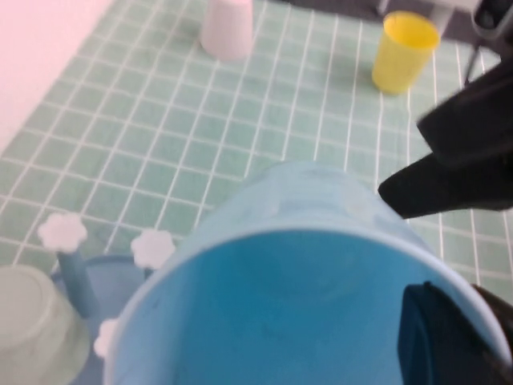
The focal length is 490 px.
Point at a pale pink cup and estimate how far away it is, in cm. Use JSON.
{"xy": [228, 28], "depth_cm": 67.6}
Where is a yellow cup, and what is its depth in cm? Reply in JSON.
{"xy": [404, 50], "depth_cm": 65.7}
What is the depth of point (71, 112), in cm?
60.1
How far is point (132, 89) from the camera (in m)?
0.64
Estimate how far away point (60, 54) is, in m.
0.63
